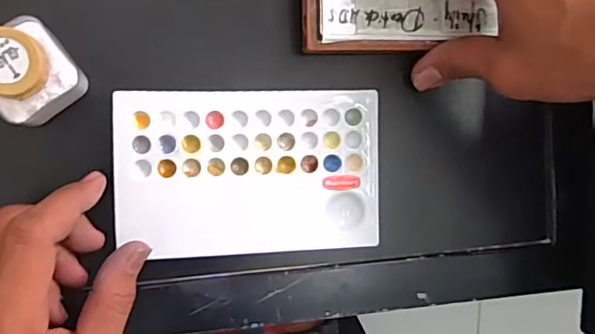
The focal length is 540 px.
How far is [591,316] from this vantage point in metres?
0.348

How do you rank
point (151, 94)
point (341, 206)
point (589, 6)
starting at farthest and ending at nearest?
point (341, 206) → point (151, 94) → point (589, 6)

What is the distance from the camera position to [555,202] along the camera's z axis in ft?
1.218

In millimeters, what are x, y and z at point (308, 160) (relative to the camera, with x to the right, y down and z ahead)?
(6, -4, 320)

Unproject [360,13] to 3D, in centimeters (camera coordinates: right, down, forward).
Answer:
(3.5, -8.7, 31.2)

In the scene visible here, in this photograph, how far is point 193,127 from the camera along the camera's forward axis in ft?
0.986

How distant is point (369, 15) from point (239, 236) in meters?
0.147

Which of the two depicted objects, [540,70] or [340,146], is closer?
[540,70]

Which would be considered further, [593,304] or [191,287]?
[593,304]

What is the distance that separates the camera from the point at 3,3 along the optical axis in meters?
0.482

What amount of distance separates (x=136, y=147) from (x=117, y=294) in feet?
0.263

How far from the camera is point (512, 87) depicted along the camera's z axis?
28.9cm

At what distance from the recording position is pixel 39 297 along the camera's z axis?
23.1 cm

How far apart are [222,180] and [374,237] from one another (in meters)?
0.097

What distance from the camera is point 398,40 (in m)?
0.326

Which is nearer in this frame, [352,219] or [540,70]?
[540,70]

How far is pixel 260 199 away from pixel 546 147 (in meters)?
0.197

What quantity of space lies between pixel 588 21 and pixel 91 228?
260mm

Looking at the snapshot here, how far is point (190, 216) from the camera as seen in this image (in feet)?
0.993

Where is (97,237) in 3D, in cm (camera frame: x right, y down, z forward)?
(-10.9, 3.9, 28.5)

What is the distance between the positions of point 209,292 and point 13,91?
0.156 metres

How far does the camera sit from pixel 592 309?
0.347m

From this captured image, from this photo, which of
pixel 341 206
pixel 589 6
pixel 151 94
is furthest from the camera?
pixel 341 206
